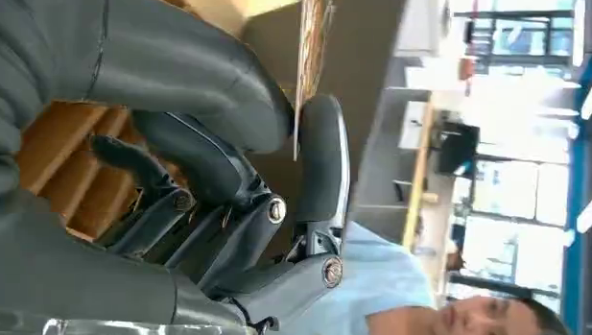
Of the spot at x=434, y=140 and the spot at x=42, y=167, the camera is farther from the spot at x=434, y=140.
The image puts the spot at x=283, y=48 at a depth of five hundred ten millimetres.
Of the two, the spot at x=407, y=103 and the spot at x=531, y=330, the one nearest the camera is the spot at x=531, y=330.
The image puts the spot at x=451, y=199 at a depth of two thousand six hundred thirty millimetres.
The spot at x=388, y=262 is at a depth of nine hundred twenty-one millimetres.
